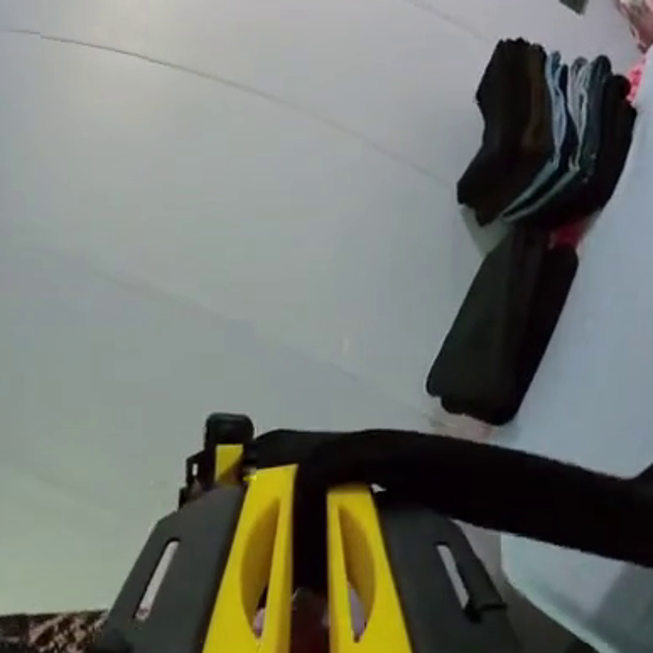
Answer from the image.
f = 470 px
the surface at (257, 341) camera range: 0.975 metres
the surface at (429, 88) camera range: 1.122 metres
nearer item, the surface at (434, 618) vs the surface at (9, 481): the surface at (434, 618)
straight-line distance the surface at (9, 481) to the surface at (257, 341): 0.625 metres
